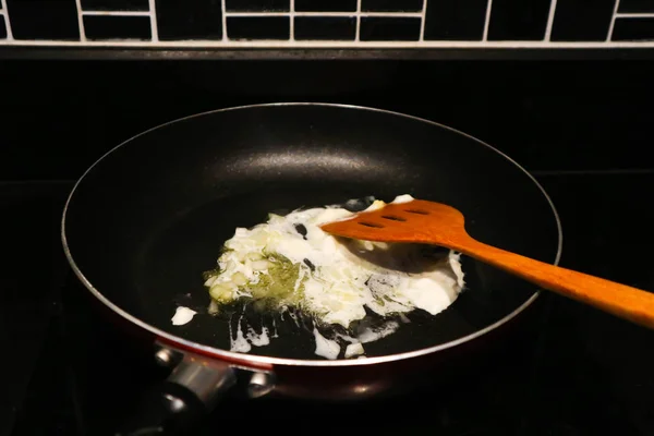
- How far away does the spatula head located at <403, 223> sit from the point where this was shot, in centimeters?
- about 59.9 cm
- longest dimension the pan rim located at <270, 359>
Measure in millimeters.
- about 228 mm
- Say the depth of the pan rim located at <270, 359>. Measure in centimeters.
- about 46.9 cm
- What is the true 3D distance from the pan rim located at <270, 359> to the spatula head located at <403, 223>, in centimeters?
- about 16.1 cm
